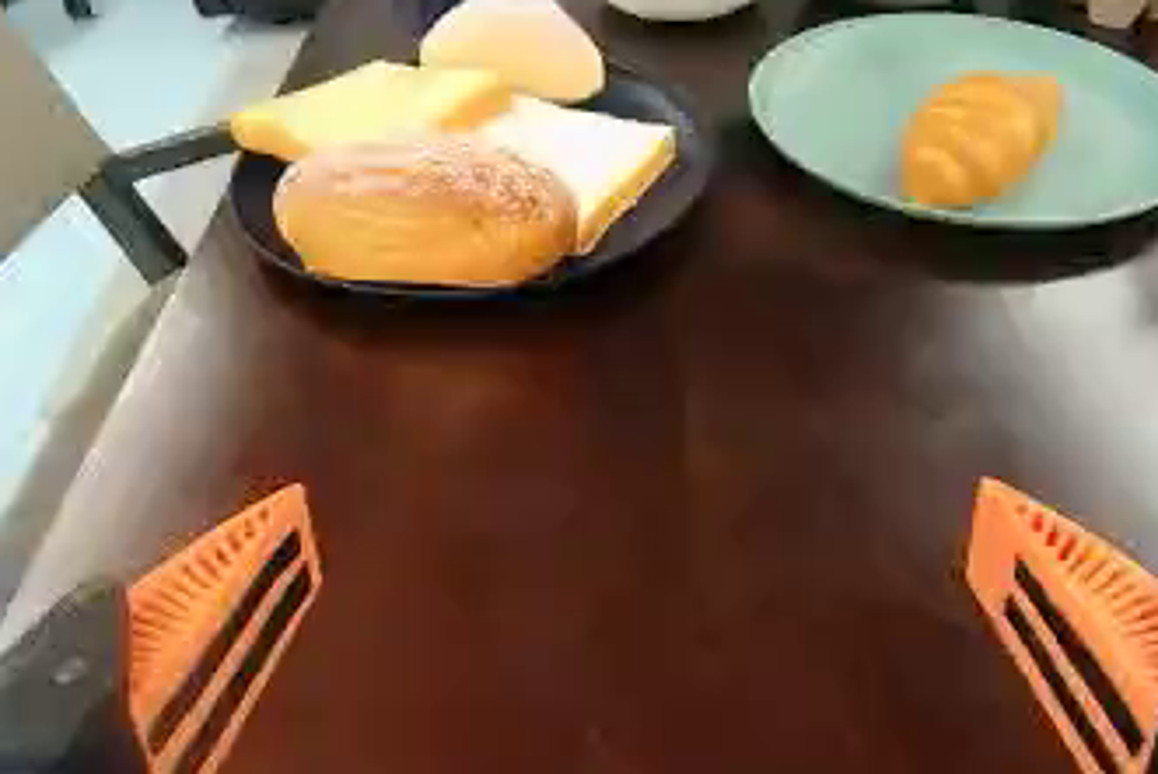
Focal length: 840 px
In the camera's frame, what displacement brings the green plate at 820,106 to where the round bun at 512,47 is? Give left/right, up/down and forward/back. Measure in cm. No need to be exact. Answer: 18 to the left, then 3 up, then 2 back
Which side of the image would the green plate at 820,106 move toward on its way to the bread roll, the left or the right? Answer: left
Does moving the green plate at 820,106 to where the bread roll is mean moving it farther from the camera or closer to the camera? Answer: closer
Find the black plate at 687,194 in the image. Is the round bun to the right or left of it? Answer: left
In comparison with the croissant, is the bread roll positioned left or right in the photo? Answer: left
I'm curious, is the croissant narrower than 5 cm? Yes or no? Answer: no
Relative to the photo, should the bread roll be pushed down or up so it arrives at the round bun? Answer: up
